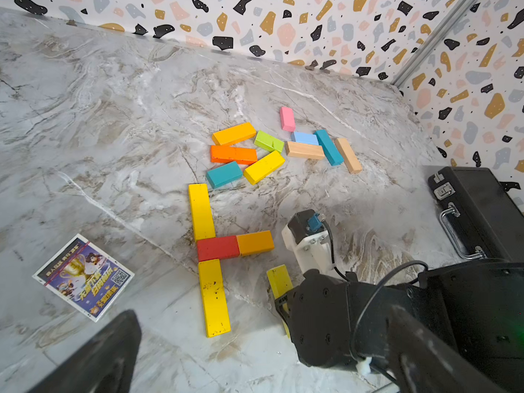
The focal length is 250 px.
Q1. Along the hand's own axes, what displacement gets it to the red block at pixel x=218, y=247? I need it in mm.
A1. Left: 64 mm, down: 162 mm, forward: 225 mm

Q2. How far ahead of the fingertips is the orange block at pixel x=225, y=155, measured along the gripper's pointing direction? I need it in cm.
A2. 36.8 cm

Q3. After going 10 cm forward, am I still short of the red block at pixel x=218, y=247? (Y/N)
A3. Y

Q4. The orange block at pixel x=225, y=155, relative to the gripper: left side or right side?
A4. Left

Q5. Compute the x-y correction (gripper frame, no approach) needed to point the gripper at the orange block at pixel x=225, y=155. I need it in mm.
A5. Left: 67 mm, down: 81 mm

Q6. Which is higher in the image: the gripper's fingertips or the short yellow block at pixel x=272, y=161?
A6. The short yellow block at pixel x=272, y=161

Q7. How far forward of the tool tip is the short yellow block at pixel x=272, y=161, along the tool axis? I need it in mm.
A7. 389 mm

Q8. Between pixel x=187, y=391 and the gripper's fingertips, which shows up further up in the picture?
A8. The gripper's fingertips

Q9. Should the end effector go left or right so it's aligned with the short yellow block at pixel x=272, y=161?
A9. Right

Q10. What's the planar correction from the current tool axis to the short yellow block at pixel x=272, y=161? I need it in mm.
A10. Right: 21 mm, down: 101 mm

